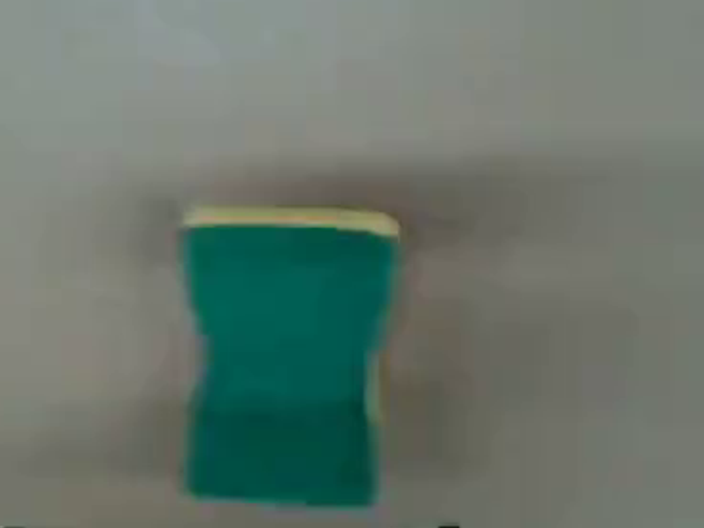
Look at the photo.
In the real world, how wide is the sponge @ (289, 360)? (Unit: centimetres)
About 6 centimetres.

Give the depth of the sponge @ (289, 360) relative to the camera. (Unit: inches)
About 10 inches from the camera.

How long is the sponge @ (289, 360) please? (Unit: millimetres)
around 102 millimetres

